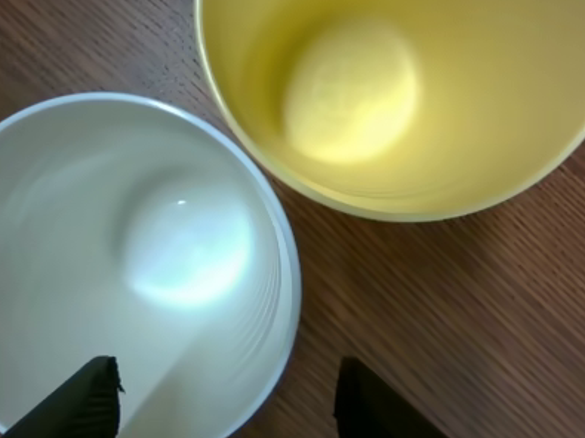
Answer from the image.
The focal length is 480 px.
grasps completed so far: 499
Work out how far the white cup @ (111, 275) is from the camera's viewpoint. Give it in inches.
Answer: ~6.5 inches
Distance, the yellow cup @ (416, 76) to the white cup @ (111, 275) (inches)?
Answer: ~5.0 inches
Next, the distance between the point at (91, 148) and the point at (428, 357). Give it in inches.
Answer: ~5.4 inches
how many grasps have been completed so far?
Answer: 499 grasps
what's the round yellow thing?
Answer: it's an empty yellow cup or bowl.
distance from camera to the yellow cup @ (416, 76) (inches)?
Answer: ~6.7 inches
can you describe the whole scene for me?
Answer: a white cup or bowl and a yellow one sit close together on a brown wood-grain surface, both open toward the camera and empty. two dark gripper fingers poke in from the bottom of the view.
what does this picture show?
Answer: two empty round containers, one white and one yellow, on a brown wood-grain surface with dark gripper fingers at the bottom edge.
